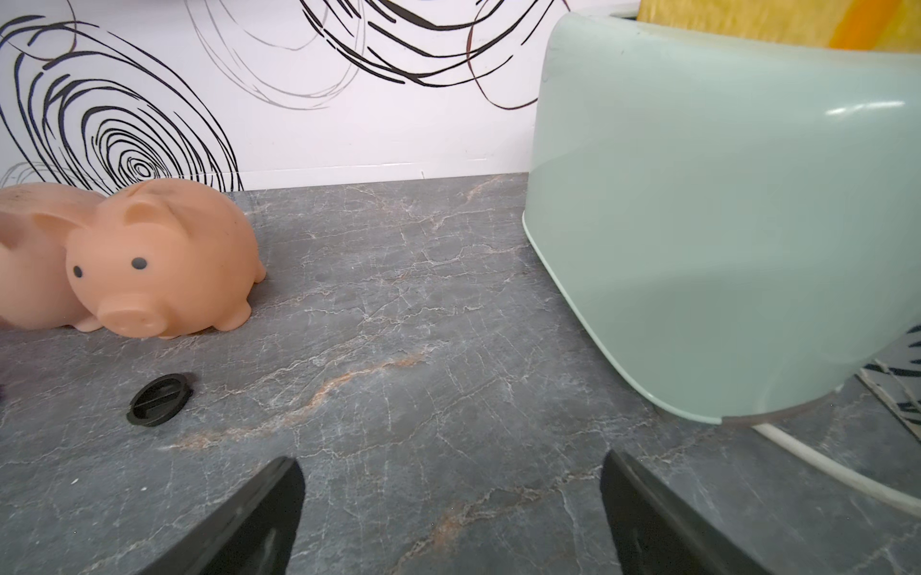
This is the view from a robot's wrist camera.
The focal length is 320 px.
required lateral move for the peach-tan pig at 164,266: Left.
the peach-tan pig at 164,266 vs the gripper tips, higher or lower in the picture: Higher.
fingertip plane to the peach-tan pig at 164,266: 0.13 meters.
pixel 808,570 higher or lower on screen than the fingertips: Lower.
